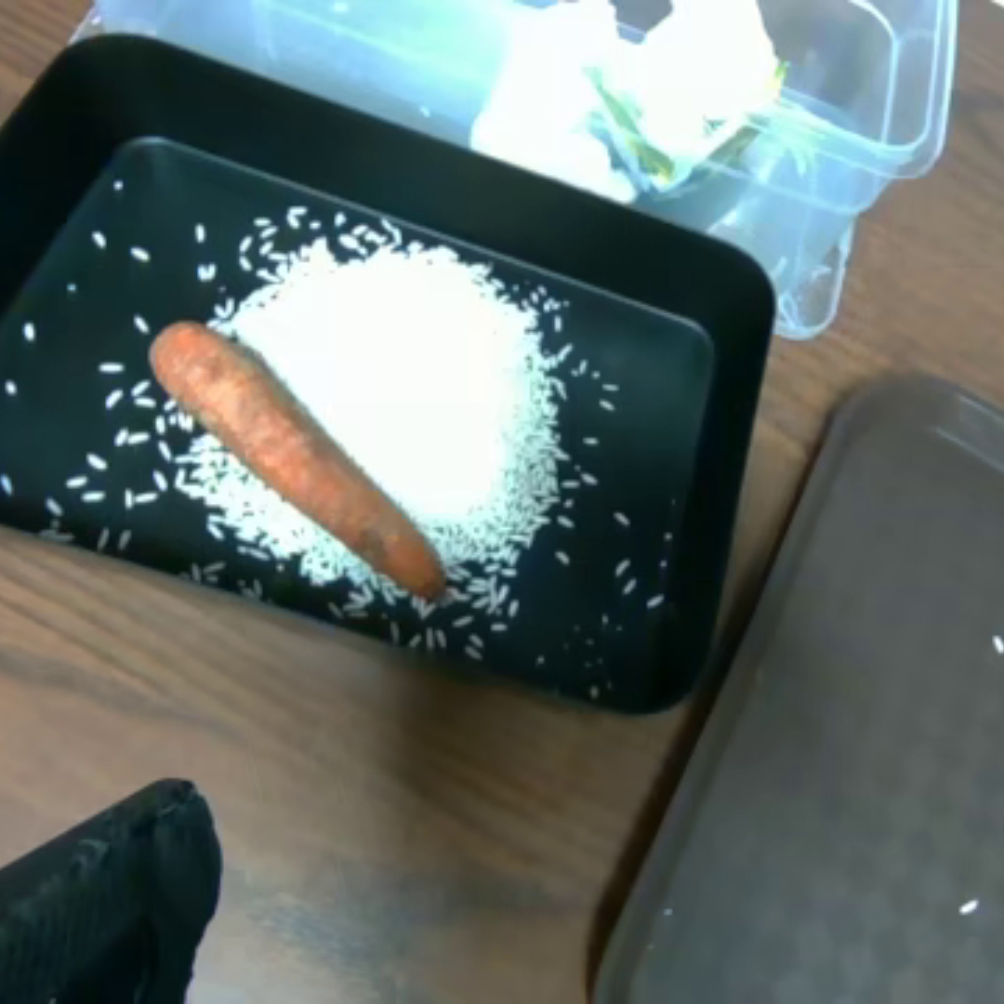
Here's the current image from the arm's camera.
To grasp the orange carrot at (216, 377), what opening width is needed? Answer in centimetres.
2.5 centimetres.

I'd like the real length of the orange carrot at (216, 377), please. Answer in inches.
4.9 inches.

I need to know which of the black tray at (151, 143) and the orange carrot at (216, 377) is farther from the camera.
The black tray.

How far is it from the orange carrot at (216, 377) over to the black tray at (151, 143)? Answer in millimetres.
132 millimetres.

